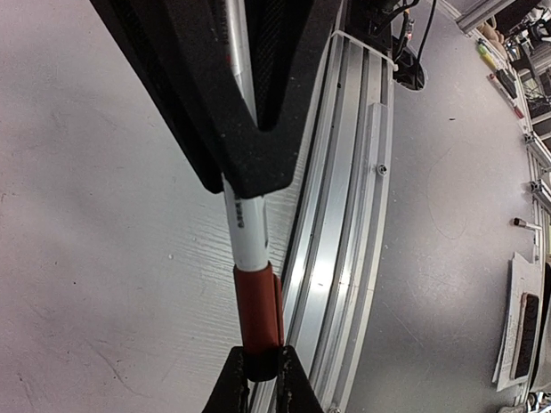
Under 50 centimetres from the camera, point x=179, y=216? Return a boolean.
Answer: true
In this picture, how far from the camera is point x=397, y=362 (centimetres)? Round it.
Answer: 27 centimetres
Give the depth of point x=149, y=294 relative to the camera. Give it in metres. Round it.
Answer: 0.21 metres
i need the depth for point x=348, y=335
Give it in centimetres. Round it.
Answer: 25 centimetres
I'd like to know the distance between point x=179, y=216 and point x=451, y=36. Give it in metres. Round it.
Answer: 0.60 metres
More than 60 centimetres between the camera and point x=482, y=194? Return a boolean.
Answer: false
